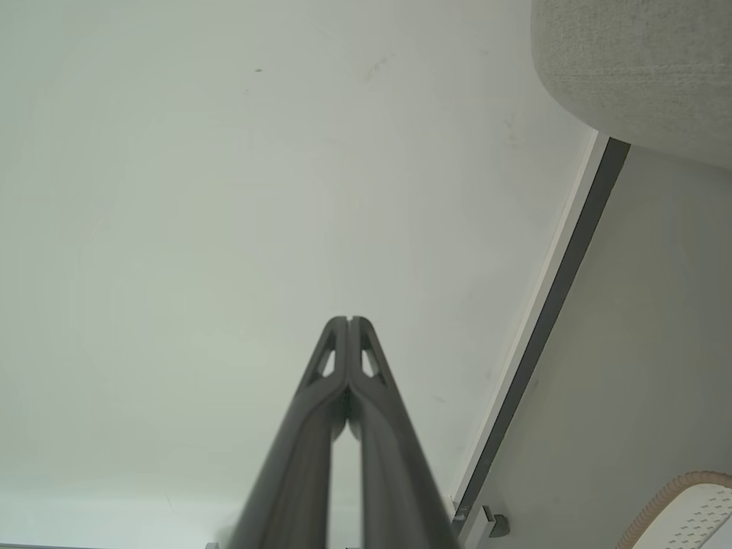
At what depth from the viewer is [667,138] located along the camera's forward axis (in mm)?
256

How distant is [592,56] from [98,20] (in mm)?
583

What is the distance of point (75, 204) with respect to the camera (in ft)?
1.901

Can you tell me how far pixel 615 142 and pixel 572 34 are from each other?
1.382 ft

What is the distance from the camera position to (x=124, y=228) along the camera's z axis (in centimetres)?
60.3

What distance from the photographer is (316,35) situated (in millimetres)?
520

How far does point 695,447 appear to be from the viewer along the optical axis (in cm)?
46.4

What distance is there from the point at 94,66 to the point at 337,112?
338 millimetres

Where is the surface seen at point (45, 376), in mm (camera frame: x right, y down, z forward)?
(-660, 207, 709)

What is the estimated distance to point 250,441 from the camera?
2.737 ft

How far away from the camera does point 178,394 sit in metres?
0.759

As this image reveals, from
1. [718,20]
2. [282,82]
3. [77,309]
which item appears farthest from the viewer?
[77,309]

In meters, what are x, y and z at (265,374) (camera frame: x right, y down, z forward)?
(-0.211, 0.209, 0.755)

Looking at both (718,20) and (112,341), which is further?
(112,341)

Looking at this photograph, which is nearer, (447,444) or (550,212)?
(550,212)

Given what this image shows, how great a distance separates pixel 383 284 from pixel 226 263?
281 mm

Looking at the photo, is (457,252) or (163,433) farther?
(163,433)

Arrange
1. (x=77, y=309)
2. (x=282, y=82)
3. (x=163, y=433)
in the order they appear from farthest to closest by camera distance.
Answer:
(x=163, y=433), (x=77, y=309), (x=282, y=82)

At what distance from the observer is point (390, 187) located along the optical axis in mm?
617

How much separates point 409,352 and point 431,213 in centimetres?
29.0

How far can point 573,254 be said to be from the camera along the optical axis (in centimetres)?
68.7

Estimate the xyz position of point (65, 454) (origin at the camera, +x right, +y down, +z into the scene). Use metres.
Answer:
(-0.714, 0.425, 0.806)

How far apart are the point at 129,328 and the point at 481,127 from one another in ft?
2.341
